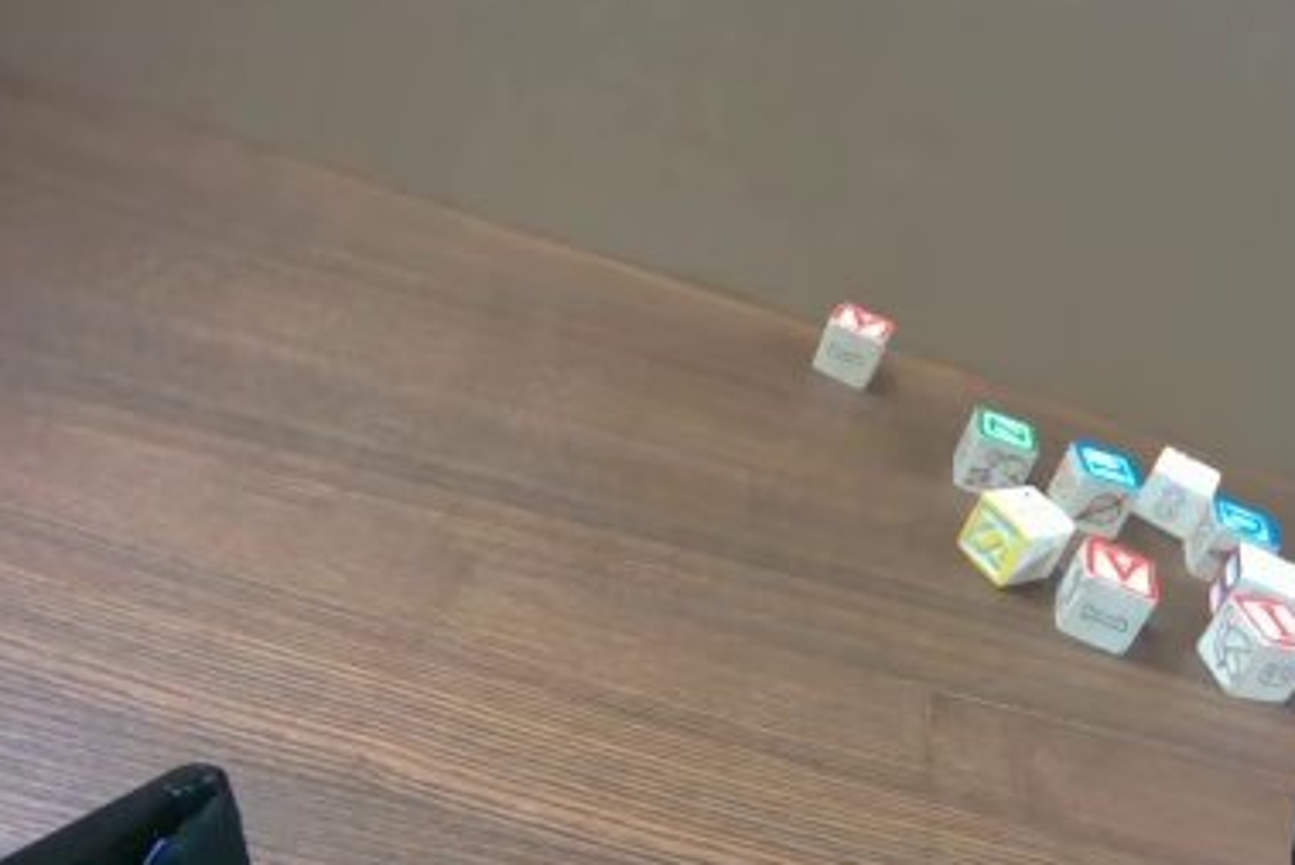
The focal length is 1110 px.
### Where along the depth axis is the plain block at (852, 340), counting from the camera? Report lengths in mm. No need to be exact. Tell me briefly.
That's 569 millimeters.

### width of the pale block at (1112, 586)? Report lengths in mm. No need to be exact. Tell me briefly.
34 millimeters wide.

